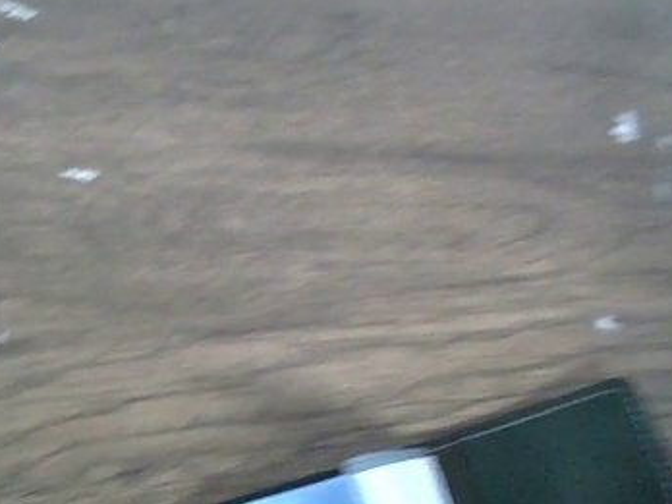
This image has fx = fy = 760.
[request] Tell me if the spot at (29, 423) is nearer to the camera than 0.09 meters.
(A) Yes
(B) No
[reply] (B)
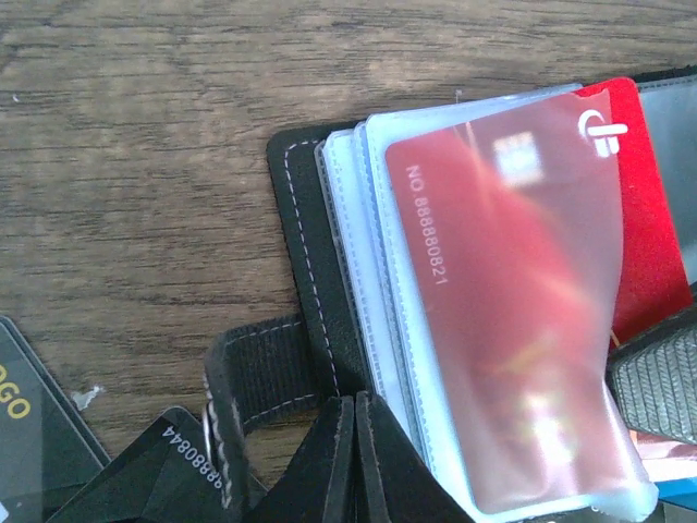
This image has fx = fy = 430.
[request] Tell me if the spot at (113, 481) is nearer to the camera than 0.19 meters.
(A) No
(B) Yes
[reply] (B)
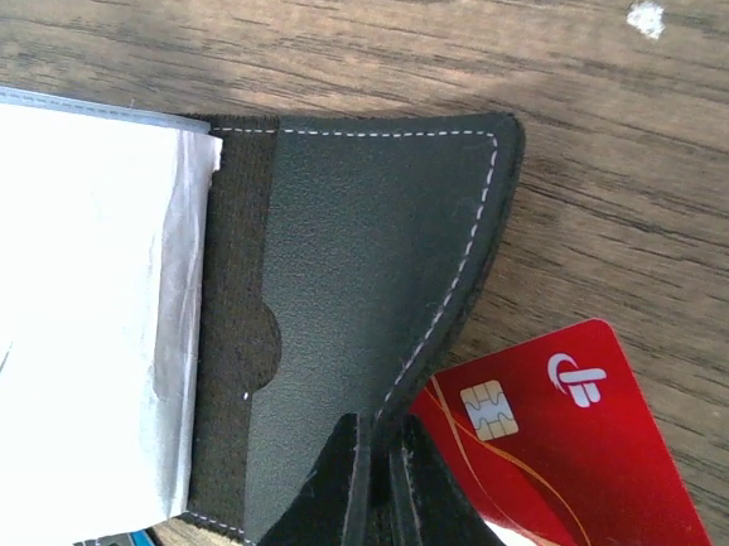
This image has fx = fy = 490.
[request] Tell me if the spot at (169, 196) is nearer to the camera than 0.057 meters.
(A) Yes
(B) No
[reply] (B)
